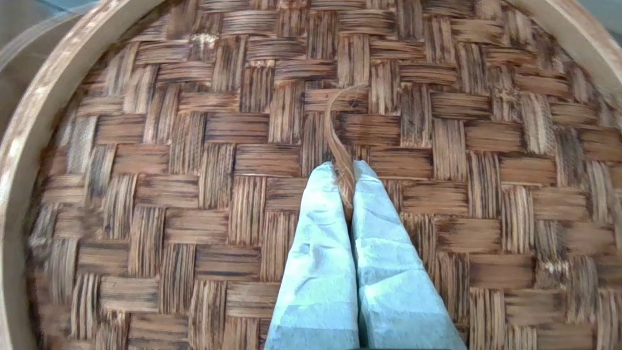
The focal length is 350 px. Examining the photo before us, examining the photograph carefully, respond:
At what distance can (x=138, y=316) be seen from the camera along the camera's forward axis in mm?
140

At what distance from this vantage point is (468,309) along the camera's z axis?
0.433 feet

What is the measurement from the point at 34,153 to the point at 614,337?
245 mm

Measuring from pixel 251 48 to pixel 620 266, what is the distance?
17.4 cm

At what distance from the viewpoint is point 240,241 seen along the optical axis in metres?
0.142

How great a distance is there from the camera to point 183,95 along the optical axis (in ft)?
0.519

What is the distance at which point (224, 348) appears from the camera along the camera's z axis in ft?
0.445

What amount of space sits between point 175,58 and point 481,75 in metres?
0.136

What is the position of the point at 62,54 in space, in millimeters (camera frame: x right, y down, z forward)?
(-110, -53, 157)

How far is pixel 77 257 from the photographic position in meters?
0.147

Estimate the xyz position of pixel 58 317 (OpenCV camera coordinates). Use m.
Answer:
(-0.103, 0.058, 0.143)

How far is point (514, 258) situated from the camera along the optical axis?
0.134m

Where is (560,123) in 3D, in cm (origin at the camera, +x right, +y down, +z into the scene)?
(10.5, -2.2, 14.7)

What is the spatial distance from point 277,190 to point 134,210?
61 mm

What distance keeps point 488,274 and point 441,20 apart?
111 mm

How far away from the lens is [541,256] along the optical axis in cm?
13.4

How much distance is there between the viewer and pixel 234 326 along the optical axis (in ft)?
0.448

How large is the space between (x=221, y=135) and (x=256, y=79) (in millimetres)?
29
